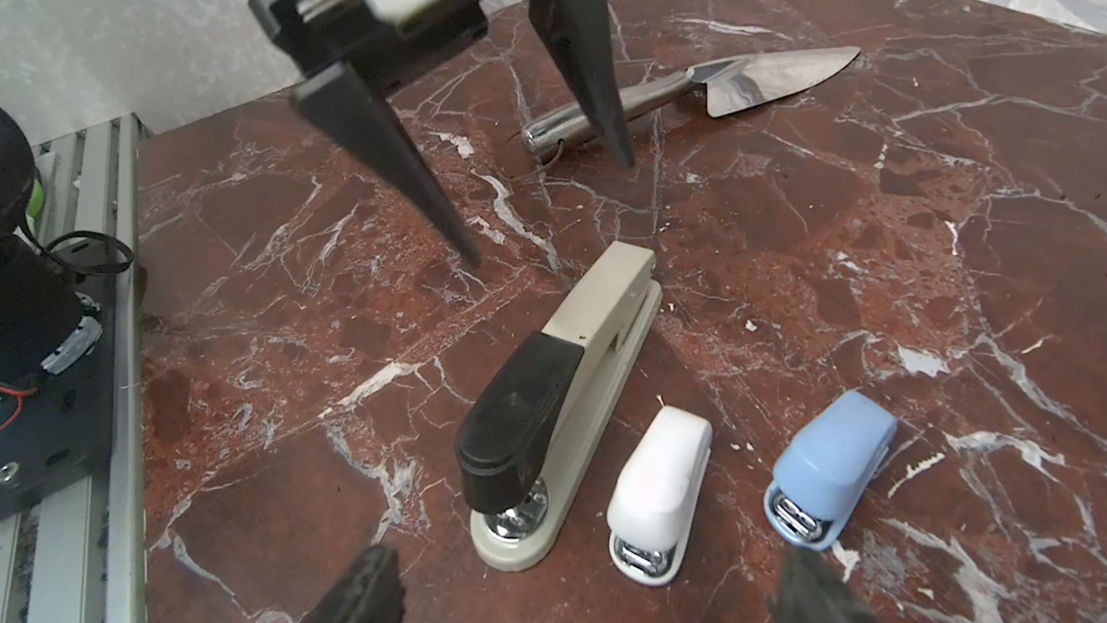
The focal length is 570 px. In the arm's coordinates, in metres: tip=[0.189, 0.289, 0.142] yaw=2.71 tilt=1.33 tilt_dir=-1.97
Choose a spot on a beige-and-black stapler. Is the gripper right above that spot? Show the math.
Beige-and-black stapler: at (582, 344)
Where the gripper would land: below the image
Gap right in the image ≈ -0.007 m
Gap up in the image ≈ 0.117 m
Image right, in the arm's axes = (cos(yaw), sin(yaw)) = (cos(2.71), sin(2.71)) = (-0.908, 0.418)
Image up, in the arm's axes = (-sin(yaw), cos(yaw)) = (-0.418, -0.908)
Move = gap right × image right + gap up × image up = -0.007 × (-0.908, 0.418) + 0.117 × (-0.418, -0.908) = (-0.043, -0.109) m
Target = tip + move = (0.189, 0.289) + (-0.043, -0.109) = (0.146, 0.180) m
Distance to move = √((-0.043)² + (-0.109)²) = 0.117 m
Lined up (within 0.02 m)? 0.117 ≥ 0.02, so no
